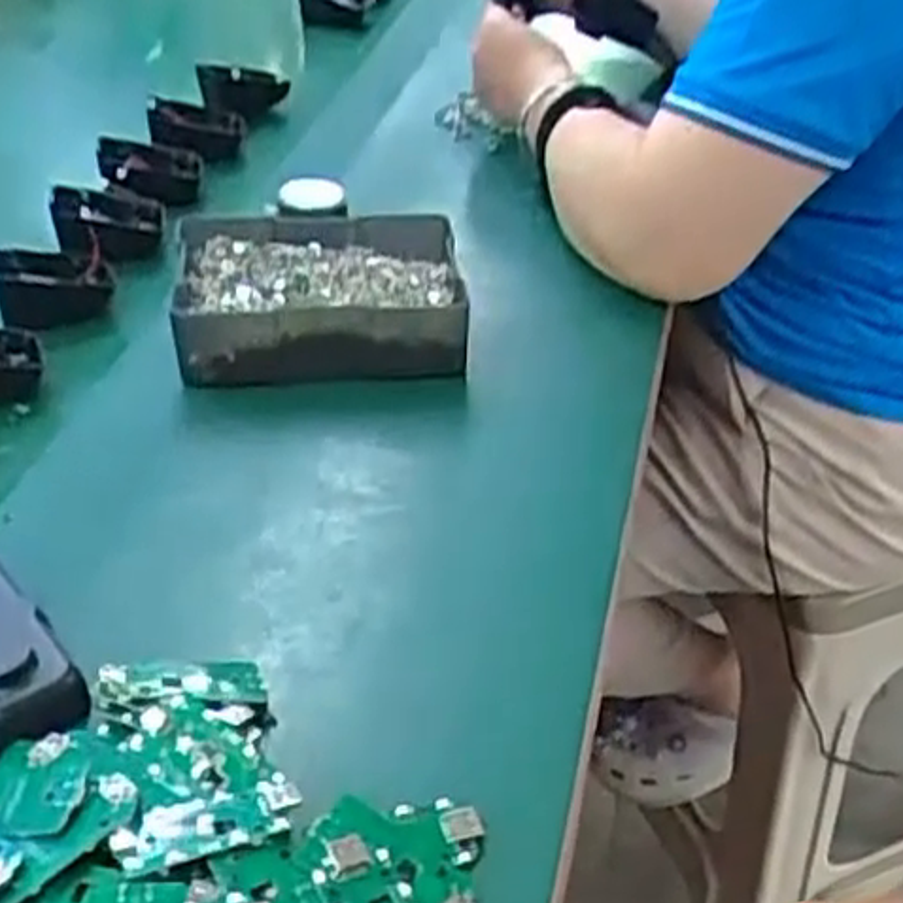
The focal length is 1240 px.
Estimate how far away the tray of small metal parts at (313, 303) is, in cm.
71.4
